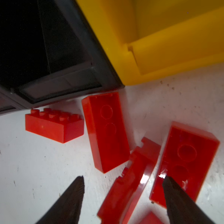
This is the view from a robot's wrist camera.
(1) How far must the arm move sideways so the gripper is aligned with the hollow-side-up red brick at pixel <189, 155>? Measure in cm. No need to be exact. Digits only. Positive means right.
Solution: 5
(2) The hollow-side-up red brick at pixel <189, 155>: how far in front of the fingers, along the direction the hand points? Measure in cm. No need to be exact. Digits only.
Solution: 1
